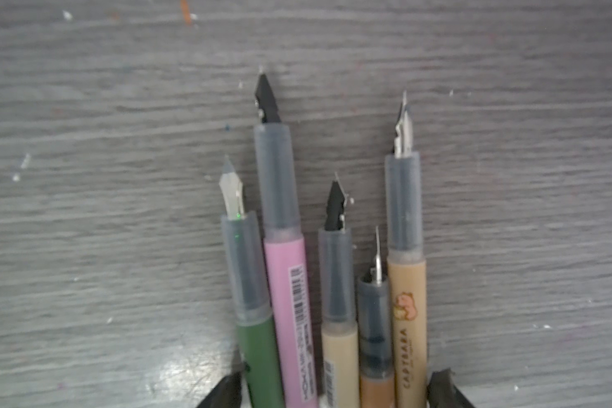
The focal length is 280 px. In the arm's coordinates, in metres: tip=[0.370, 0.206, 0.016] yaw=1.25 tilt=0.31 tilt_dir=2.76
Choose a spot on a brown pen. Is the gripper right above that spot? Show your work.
Brown pen: pixel (377, 373)
Going straight down, the gripper lands at: (335, 389)
Offset right in the picture ≈ 0.013 m
Offset up in the picture ≈ 0.009 m
Picture right, in the arm's axes = (cos(yaw), sin(yaw)) = (cos(1.25), sin(1.25)) = (0.315, 0.949)
Picture up, in the arm's axes = (-sin(yaw), cos(yaw)) = (-0.949, 0.315)
Move = offset right · picture right + offset up · picture up = 0.013 · (0.315, 0.949) + 0.009 · (-0.949, 0.315) = (-0.004, 0.015) m
New position = tip + move = (0.370, 0.206) + (-0.004, 0.015) = (0.366, 0.221) m
Length of the move = √((-0.004)² + 0.015²) = 0.016 m
Lined up (within 0.02 m)? 0.016 < 0.02, so yes
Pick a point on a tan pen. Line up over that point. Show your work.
Tan pen: pixel (402, 162)
Going straight down, the gripper lands at: (335, 389)
Offset right in the picture ≈ 0.019 m
Offset up in the picture ≈ 0.070 m
Picture right, in the arm's axes = (cos(yaw), sin(yaw)) = (cos(1.25), sin(1.25)) = (0.315, 0.949)
Picture up, in the arm's axes = (-sin(yaw), cos(yaw)) = (-0.949, 0.315)
Move = offset right · picture right + offset up · picture up = 0.019 · (0.315, 0.949) + 0.070 · (-0.949, 0.315) = (-0.060, 0.040) m
New position = tip + move = (0.370, 0.206) + (-0.060, 0.040) = (0.310, 0.246) m
Length of the move = √((-0.060)² + 0.040²) = 0.072 m
Already lined up (within 0.02 m)? 0.072 ≥ 0.02, so no
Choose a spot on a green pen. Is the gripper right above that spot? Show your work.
Green pen: pixel (239, 223)
Going straight down, the gripper lands at: (335, 389)
Offset right in the picture ≈ -0.027 m
Offset up in the picture ≈ 0.054 m
Picture right, in the arm's axes = (cos(yaw), sin(yaw)) = (cos(1.25), sin(1.25)) = (0.315, 0.949)
Picture up, in the arm's axes = (-sin(yaw), cos(yaw)) = (-0.949, 0.315)
Move = offset right · picture right + offset up · picture up = -0.027 · (0.315, 0.949) + 0.054 · (-0.949, 0.315) = (-0.060, -0.009) m
New position = tip + move = (0.370, 0.206) + (-0.060, -0.009) = (0.310, 0.197) m
Length of the move = √((-0.060)² + (-0.009)²) = 0.061 m
Lined up (within 0.02 m)? 0.061 ≥ 0.02, so no
